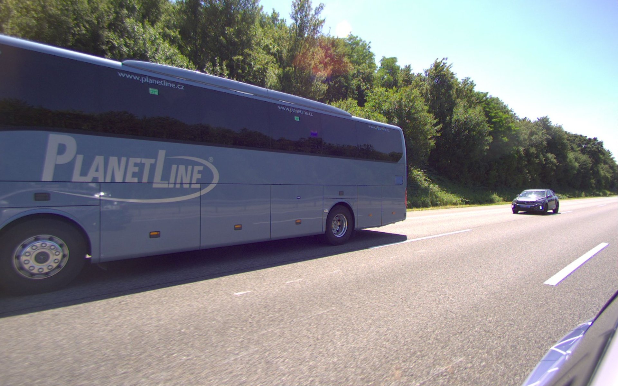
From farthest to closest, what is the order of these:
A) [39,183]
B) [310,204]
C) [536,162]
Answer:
[536,162], [310,204], [39,183]

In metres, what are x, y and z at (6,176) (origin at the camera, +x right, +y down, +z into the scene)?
(-3.90, -0.17, 4.18)

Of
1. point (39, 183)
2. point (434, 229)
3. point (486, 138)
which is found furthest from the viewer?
point (486, 138)

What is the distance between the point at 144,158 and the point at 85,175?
3.11 ft

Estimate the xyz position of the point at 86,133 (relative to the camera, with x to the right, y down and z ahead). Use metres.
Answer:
(-3.24, -0.80, 4.73)

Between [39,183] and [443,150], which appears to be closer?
[39,183]

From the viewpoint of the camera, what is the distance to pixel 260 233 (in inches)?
266

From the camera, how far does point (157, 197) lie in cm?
561

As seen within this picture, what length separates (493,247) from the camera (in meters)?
8.05

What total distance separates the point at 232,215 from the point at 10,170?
332 centimetres

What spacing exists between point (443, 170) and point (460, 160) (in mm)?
2805

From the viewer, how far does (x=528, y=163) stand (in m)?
56.3

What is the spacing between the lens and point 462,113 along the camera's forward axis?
35992 mm

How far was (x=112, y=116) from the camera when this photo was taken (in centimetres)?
496

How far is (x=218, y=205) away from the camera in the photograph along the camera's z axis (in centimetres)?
612

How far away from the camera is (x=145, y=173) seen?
544cm

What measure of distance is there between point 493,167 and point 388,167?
41434mm

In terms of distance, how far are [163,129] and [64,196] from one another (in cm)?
177

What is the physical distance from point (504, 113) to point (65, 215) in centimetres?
5089

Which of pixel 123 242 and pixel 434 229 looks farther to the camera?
pixel 434 229

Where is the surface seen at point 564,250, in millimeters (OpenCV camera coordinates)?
(6208, 1412, 7640)

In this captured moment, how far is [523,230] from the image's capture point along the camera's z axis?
11408 millimetres

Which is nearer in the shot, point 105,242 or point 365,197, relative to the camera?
point 105,242
